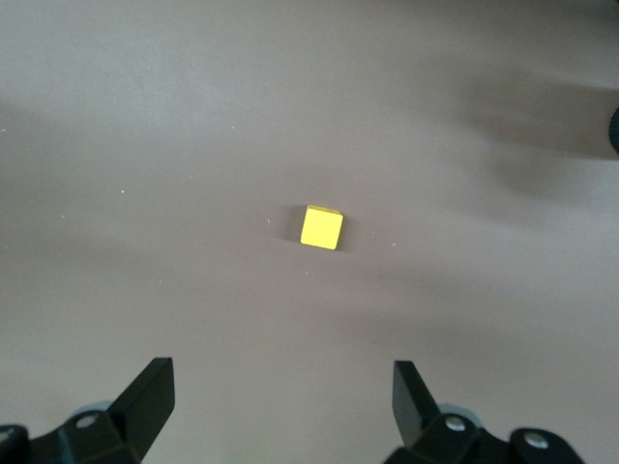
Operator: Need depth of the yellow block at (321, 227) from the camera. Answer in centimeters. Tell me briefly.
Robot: Its depth is about 51.6 cm.
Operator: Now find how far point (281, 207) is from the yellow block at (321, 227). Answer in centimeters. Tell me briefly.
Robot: About 7.8 cm.
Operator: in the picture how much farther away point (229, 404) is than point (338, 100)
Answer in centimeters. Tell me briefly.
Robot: Approximately 9.5 cm.
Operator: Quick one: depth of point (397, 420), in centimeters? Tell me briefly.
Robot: I'd estimate 14.0 cm.
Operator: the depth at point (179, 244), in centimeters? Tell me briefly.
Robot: Maybe 57.1 cm.
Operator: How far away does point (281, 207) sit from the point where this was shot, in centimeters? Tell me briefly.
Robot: About 55.9 cm from the camera.
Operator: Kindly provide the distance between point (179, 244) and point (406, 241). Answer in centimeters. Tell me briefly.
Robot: 34.6 cm
